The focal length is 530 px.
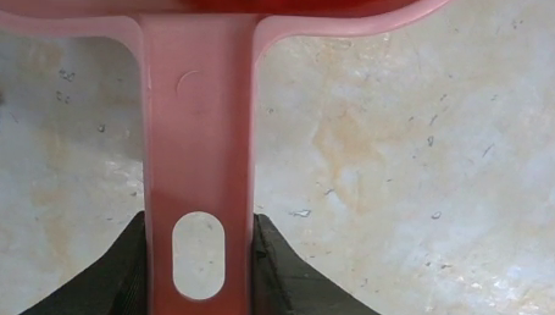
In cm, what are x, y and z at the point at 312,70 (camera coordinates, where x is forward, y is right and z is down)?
(16.0, 1.0, -2.6)

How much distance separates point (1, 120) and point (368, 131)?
114mm

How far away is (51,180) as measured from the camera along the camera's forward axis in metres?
0.161

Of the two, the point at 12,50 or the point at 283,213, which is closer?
the point at 12,50

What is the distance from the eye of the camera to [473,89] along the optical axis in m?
0.171

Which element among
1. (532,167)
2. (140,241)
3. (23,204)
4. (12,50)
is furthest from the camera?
(532,167)

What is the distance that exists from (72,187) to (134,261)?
0.235ft

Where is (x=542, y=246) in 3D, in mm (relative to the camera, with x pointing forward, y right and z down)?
(201, 93, 32)

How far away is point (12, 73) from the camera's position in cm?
14.6

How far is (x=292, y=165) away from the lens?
172mm

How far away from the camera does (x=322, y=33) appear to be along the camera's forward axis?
11.7 cm

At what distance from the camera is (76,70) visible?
14.8 centimetres

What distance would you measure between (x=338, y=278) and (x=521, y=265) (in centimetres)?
6.7

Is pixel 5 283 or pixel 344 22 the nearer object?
pixel 344 22

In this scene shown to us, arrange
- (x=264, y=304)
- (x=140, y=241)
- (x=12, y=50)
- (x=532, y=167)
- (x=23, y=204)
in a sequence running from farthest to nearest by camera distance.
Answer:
(x=532, y=167)
(x=23, y=204)
(x=12, y=50)
(x=140, y=241)
(x=264, y=304)

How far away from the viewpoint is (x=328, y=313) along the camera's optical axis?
84 millimetres

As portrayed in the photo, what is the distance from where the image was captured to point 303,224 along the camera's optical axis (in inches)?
7.19

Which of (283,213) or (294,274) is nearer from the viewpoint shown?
(294,274)

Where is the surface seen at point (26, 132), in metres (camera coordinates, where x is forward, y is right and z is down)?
(0.154, -0.078, -0.008)

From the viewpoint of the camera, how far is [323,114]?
16.6cm

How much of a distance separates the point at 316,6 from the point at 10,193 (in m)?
0.111

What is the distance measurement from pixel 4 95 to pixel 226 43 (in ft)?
0.248

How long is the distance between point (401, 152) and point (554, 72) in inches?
1.98
